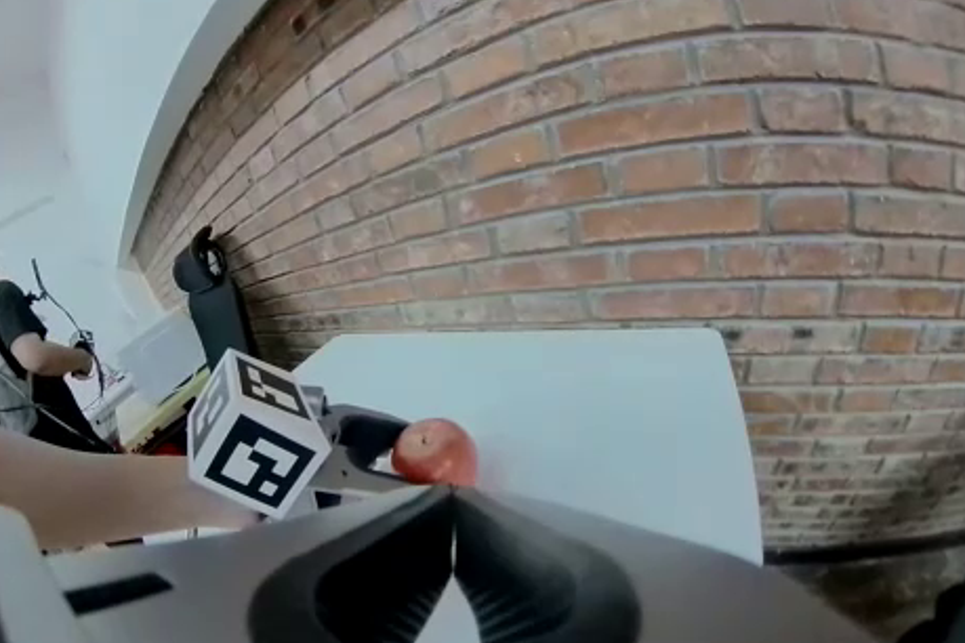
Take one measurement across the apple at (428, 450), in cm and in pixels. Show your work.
Physical size ≈ 7.6 cm
Endpoints: (392, 448), (476, 454)
Size in pixels = √((476 - 392)² + (454 - 448)²) = 84 px
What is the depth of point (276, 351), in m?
1.027
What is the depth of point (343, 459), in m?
0.225
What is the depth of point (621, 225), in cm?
37.5
